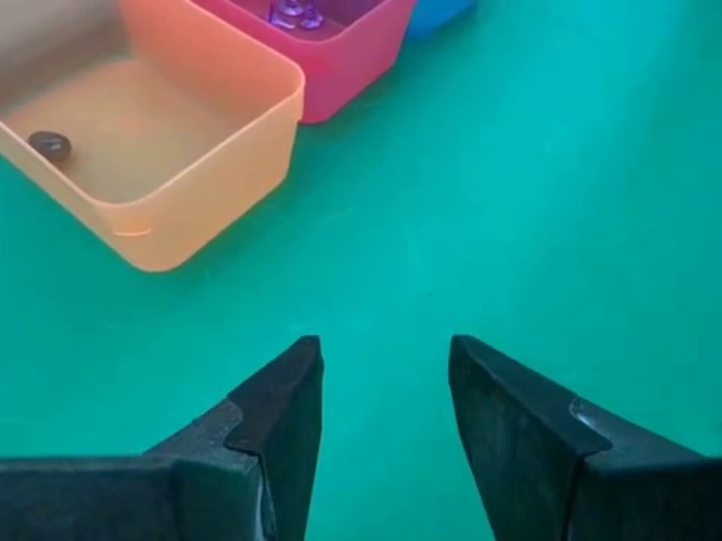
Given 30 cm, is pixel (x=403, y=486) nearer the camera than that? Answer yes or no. yes
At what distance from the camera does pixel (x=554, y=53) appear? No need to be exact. 42 cm
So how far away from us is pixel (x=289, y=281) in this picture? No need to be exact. 27 cm
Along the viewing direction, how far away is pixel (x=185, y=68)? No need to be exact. 32 cm
